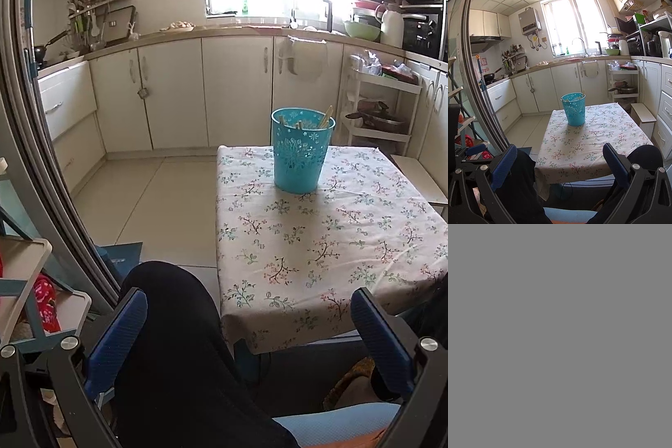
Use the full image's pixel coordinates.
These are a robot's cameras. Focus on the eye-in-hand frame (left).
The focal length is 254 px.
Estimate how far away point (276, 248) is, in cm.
43.0
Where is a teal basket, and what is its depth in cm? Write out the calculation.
Pixel: (301, 157)
Edge pixels: (272, 152), (327, 149)
Apparent span = sqrt((327 - 272)^2 + (152 - 149)^2) = 55 px
Physical span ≈ 11.2 cm
Depth = focal length * physical span / apparent span = 254 * 11.2 / 55 = 51.7 cm
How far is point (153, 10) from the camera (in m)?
1.263
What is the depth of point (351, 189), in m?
0.565
